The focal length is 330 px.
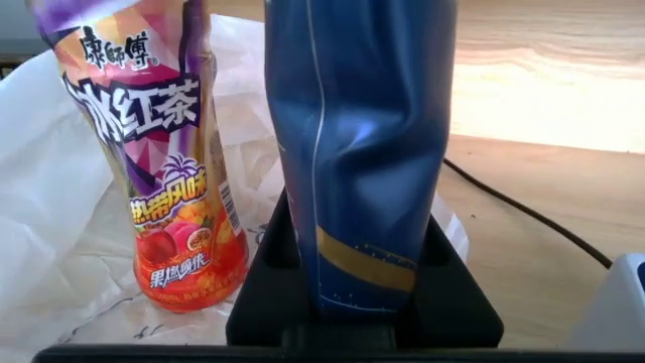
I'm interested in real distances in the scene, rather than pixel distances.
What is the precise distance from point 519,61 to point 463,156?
0.114 m

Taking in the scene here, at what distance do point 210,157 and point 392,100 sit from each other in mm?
125

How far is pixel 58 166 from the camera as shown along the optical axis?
7.63 inches

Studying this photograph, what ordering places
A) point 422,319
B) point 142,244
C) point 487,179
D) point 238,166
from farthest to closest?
point 487,179, point 238,166, point 142,244, point 422,319

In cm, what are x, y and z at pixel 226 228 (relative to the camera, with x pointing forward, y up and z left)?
(18.0, -2.5, 5.2)

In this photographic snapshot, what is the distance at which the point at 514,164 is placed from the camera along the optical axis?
32.9 cm

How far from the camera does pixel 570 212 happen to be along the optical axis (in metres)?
0.265

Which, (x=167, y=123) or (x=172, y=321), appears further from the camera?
(x=172, y=321)

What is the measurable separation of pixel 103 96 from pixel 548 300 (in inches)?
9.76

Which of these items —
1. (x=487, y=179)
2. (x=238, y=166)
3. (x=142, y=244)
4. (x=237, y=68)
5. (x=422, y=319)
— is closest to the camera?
(x=422, y=319)

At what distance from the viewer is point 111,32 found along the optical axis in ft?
0.356

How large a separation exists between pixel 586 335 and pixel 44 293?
0.868 feet

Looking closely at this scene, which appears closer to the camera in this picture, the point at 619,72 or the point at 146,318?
the point at 146,318

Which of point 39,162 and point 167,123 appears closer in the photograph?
point 167,123

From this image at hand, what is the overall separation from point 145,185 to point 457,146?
319 millimetres

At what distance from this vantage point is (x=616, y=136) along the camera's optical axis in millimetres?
349

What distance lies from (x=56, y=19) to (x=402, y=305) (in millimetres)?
135

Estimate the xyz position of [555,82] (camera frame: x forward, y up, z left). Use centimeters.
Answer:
(33.9, 10.4, -24.2)

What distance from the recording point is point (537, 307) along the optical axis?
19.1 cm

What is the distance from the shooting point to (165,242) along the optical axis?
16.1 centimetres

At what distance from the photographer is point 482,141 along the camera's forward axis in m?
0.369

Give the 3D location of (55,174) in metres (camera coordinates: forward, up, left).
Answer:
(0.192, 0.004, 0.156)

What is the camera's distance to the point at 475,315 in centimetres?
6.8
